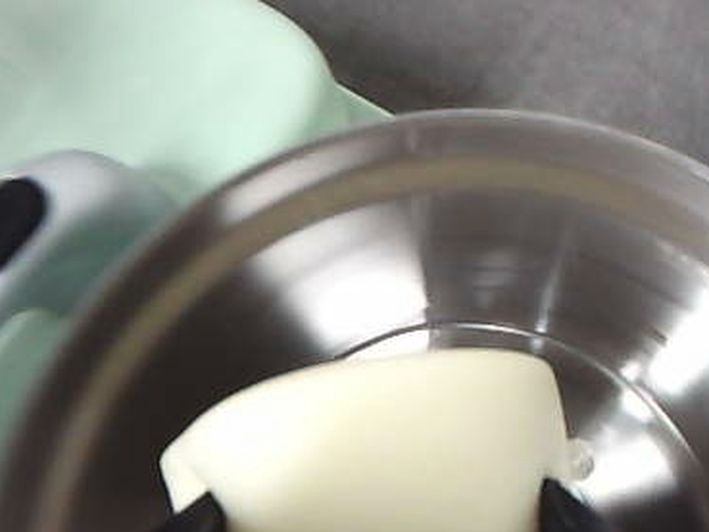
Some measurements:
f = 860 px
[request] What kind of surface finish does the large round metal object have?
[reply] Shiny and reflective
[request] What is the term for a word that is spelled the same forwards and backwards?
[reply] A palindrome
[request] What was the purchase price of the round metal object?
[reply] The photo cannot show that.
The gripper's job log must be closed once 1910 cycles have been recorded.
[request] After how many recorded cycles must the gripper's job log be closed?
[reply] The job log must be closed after 1910 cycles.
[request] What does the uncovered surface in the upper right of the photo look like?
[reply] It is a plain grey surface with a slightly mottled appearance.
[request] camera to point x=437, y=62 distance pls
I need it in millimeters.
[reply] approx. 322 millimetres
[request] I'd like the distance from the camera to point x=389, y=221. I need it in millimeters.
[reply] approx. 161 millimetres
